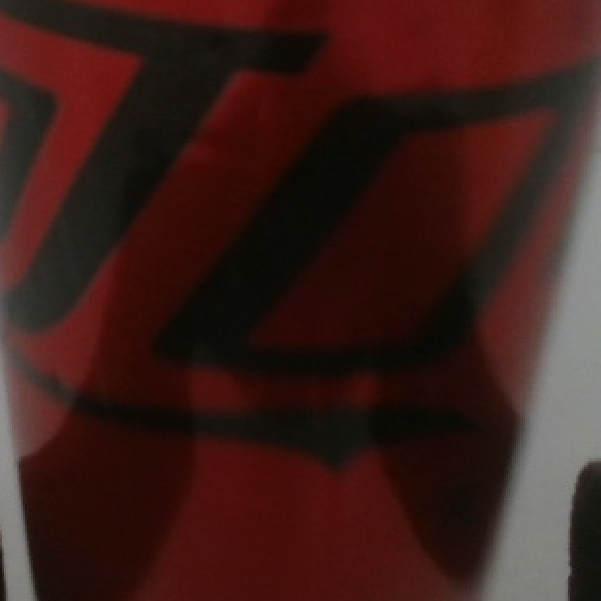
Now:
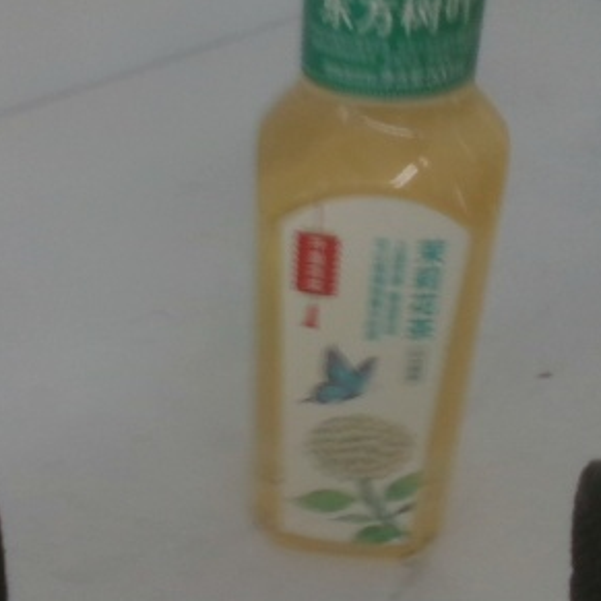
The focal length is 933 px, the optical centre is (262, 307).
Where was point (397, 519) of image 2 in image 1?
out of view
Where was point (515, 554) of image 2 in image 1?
out of view
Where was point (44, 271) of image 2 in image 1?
out of view
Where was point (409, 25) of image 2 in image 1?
out of view
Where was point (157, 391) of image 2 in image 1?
out of view
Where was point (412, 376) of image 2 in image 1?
out of view
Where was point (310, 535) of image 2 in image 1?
out of view
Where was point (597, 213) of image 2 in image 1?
out of view
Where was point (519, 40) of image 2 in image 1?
out of view
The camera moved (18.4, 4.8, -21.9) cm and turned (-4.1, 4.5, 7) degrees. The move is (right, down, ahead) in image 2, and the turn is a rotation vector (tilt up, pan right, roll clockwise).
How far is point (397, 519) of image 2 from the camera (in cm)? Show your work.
In image 1: out of view, so can't triangulate
Depth by eye ~ 27.4 cm
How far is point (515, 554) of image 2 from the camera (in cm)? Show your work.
In image 1: out of view, so can't triangulate
Depth by eye ~ 28.9 cm
